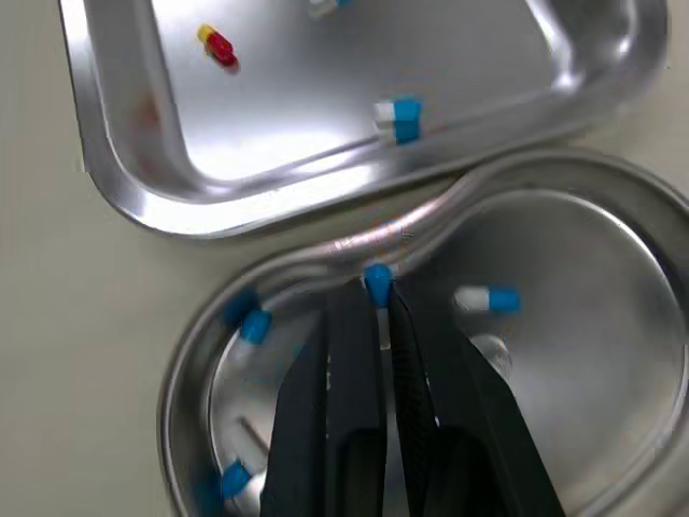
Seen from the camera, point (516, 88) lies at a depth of 17.2 centimeters.
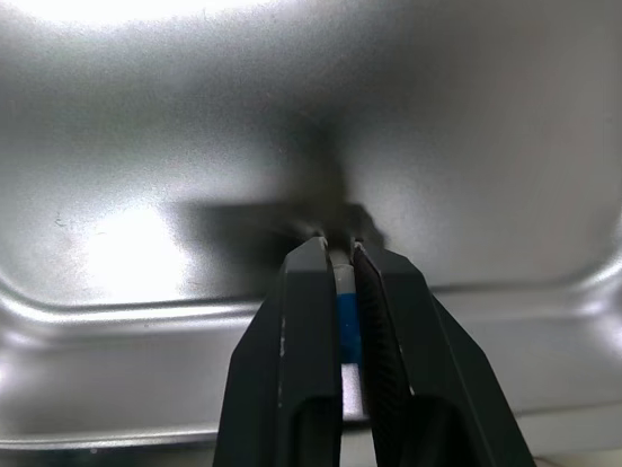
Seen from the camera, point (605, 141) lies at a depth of 10.8 centimeters.
